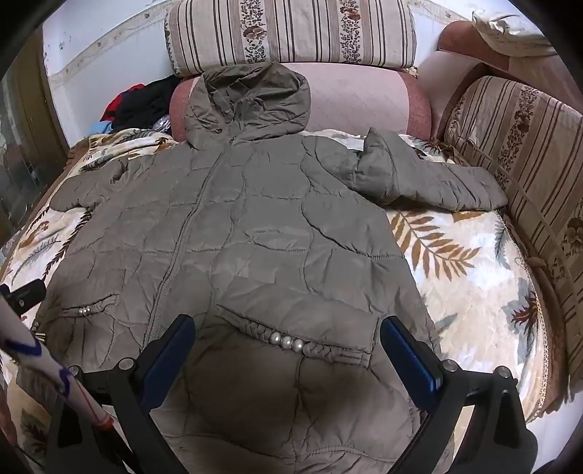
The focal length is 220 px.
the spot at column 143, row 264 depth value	0.23 metres.
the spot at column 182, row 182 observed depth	0.35 metres.
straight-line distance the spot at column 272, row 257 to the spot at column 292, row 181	0.15 metres.
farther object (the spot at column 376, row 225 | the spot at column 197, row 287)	The spot at column 376, row 225.
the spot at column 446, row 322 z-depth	0.20 metres.
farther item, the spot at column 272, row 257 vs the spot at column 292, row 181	The spot at column 292, row 181.
